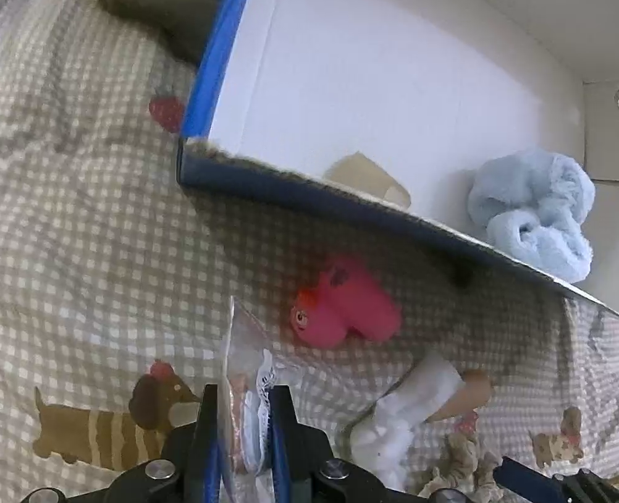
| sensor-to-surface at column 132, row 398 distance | 12.4 cm |
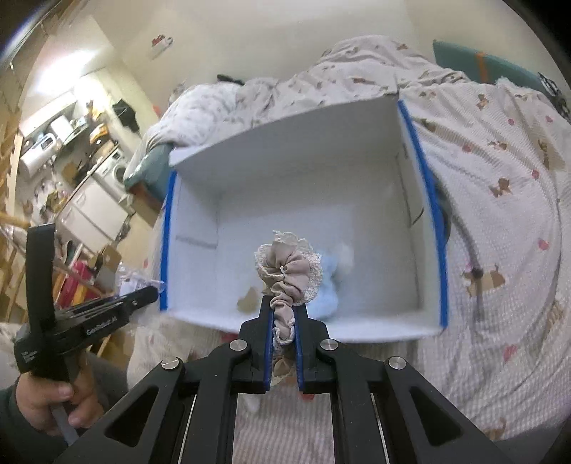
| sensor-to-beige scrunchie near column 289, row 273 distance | 11.1 cm |
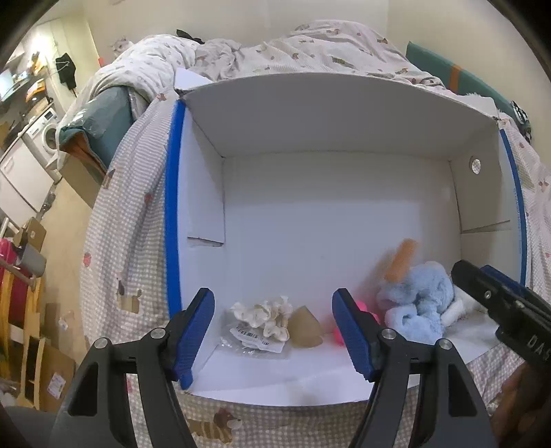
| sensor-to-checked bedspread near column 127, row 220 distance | 26.8 cm |
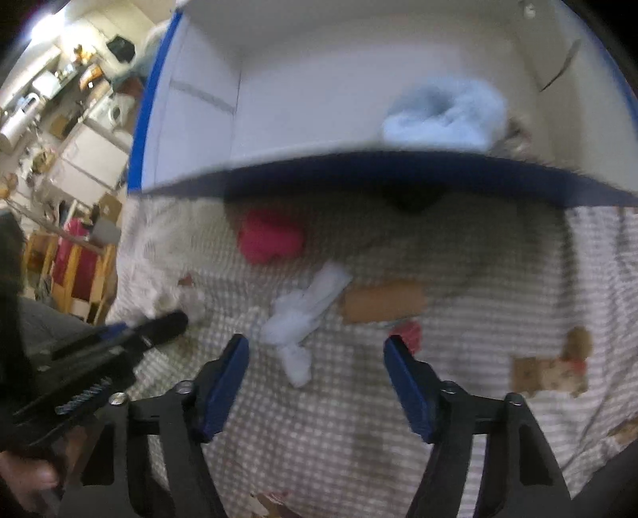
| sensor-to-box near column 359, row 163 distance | 8.8 cm |
